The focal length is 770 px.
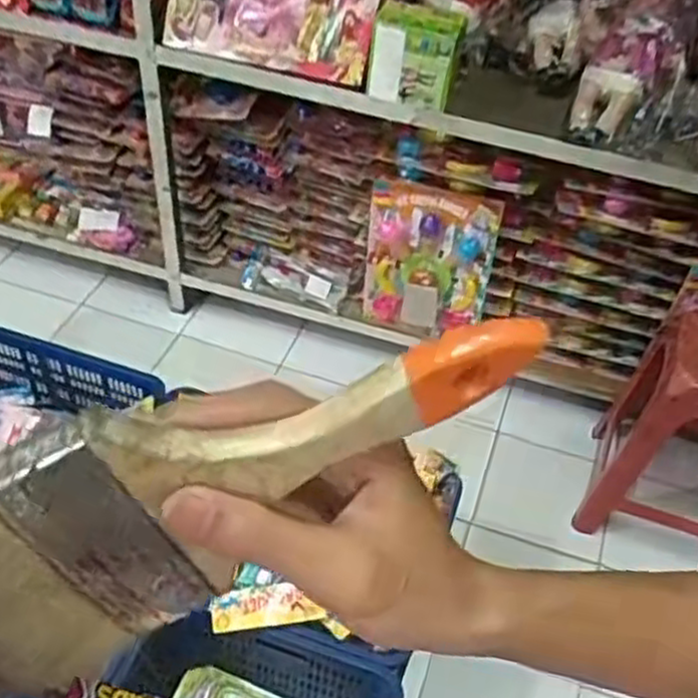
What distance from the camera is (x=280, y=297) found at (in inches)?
83.38

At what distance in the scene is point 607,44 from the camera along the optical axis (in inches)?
62.96

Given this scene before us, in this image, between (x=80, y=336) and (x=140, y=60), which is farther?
(x=80, y=336)

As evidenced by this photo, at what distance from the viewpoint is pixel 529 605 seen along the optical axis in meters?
0.301

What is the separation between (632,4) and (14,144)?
5.943ft

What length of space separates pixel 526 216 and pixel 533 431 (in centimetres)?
53.7

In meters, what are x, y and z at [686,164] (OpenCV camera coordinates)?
(0.646, -0.345, 1.543)

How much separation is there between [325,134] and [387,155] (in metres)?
0.151

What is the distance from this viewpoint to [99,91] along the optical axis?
76.05 inches

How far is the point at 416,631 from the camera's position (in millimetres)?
264

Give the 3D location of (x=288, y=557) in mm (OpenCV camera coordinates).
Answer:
(-19, 67, 241)

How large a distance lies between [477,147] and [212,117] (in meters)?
0.621

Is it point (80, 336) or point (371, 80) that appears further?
point (80, 336)

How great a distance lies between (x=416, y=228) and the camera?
1877 millimetres

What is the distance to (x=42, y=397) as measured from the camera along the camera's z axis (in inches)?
69.05

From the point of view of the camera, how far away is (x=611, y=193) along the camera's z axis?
1.660 m

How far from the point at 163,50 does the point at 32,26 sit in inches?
12.45

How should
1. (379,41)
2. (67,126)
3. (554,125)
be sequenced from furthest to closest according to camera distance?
(67,126) > (554,125) > (379,41)

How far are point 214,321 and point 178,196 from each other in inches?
13.53

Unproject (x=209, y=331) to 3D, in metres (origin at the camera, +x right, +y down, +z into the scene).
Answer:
(-0.391, -0.040, 2.185)

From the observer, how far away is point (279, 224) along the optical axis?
211.9cm

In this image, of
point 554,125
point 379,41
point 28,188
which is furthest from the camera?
point 28,188
